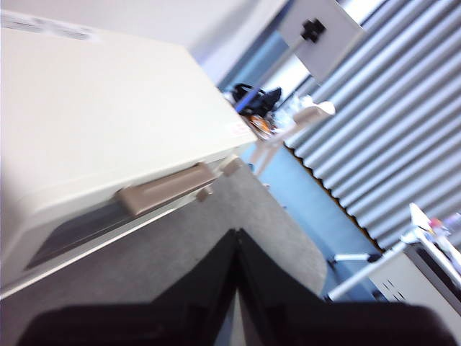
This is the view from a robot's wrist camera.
Where does the oven near (93,123) sit laterally compared with the fingertips?
Options: right by 125 mm | left by 125 mm
left by 125 mm

How far back from the lens is the oven near (93,123)?
Options: 88 mm | 159 mm | 286 mm | 515 mm
286 mm

The oven near (93,123): how far above or below the gripper axis, as the wrist camera sees it? Roughly is fine.
up by 12 mm

